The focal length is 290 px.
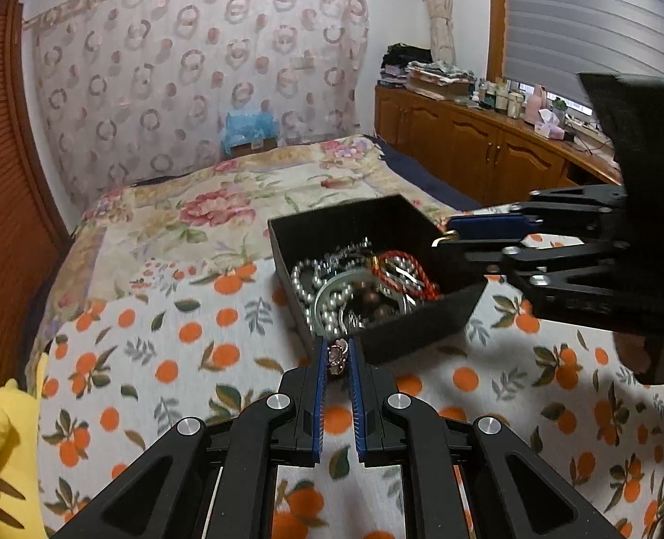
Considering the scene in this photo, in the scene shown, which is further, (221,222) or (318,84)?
(318,84)

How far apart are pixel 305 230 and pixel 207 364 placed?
5.46 inches

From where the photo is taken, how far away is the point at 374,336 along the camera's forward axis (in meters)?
0.17

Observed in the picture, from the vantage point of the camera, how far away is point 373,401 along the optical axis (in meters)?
0.08

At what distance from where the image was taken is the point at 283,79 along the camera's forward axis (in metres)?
1.64

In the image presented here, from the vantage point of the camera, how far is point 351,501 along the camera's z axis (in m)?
0.13

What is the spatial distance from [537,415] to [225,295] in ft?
0.92

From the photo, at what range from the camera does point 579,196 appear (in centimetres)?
13.5

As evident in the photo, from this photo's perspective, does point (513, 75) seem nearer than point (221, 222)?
No

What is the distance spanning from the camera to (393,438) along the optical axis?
0.07 m

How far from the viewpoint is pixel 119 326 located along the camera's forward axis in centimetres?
21.8

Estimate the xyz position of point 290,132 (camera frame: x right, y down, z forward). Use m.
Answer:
(-0.296, -0.965, 1.884)

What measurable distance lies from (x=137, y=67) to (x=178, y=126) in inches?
20.83

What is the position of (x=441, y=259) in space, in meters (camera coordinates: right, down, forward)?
(0.064, -0.006, 0.162)

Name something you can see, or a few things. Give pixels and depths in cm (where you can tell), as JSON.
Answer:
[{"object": "floral quilt", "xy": [206, 216], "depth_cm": 90.0}, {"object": "small pinkish ring", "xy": [337, 359]}, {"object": "orange-print cloth", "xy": [173, 358], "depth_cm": 20.1}, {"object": "black open box", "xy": [415, 329], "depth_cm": 18.2}]

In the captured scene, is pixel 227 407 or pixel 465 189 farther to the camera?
pixel 465 189

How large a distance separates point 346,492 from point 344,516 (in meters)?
0.02

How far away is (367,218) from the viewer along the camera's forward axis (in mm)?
268
